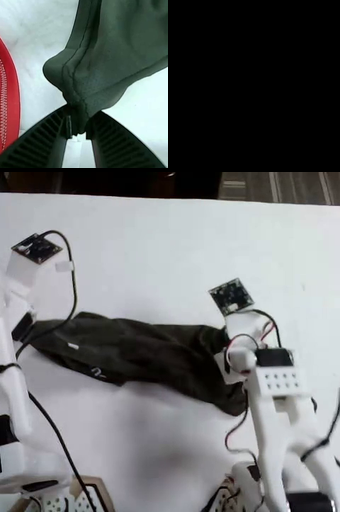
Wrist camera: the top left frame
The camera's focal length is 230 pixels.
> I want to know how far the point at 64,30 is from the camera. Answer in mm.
~216 mm.
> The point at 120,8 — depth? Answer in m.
~0.174 m.
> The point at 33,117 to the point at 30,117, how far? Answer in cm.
~0.4 cm.
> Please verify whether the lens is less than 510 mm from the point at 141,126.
Yes.
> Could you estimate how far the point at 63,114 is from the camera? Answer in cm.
~12.4 cm.
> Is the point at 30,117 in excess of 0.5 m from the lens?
No.
